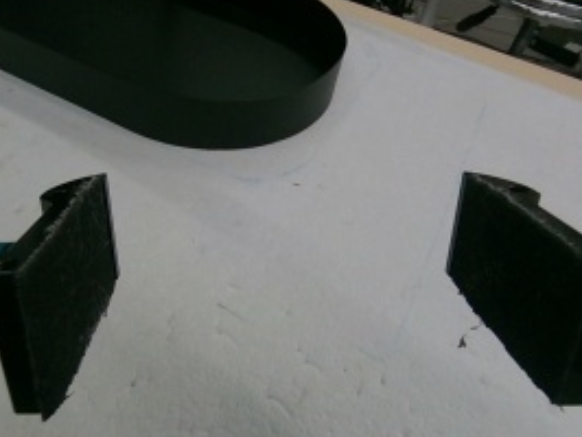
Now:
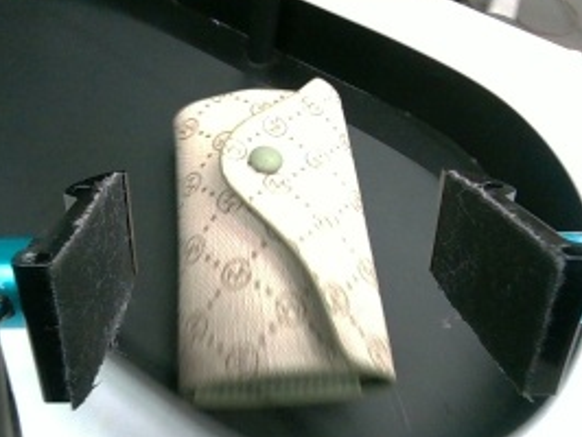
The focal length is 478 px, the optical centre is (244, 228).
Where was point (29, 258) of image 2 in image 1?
on the gripper
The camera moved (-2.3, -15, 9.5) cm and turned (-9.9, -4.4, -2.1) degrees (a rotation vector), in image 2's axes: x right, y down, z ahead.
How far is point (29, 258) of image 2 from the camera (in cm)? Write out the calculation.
Same point in image 1: it moves with the camera, so can't triangulate
Estimated depth: about 7.2 cm
